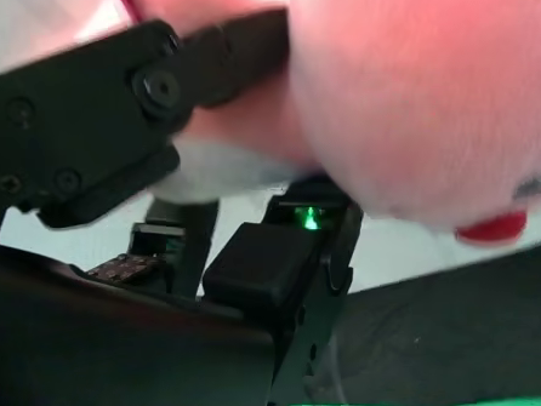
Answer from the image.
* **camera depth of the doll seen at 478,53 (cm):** 7.8
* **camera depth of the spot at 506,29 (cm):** 7.5
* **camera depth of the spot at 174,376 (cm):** 7.1
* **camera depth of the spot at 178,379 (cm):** 7.1
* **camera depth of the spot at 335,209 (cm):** 11.9
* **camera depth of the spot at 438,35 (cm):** 7.8
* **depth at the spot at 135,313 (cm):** 6.6
